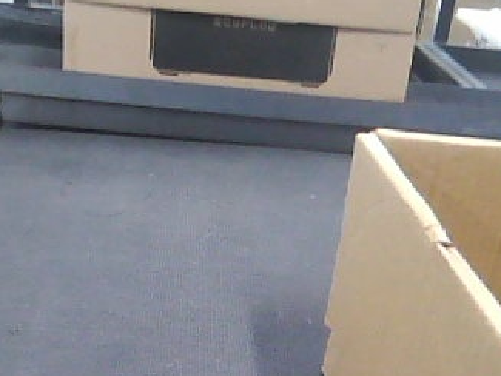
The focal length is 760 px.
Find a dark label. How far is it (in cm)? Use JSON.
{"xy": [191, 42], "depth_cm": 101.4}
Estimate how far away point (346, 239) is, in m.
0.523
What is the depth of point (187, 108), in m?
1.031
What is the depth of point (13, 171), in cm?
92.1
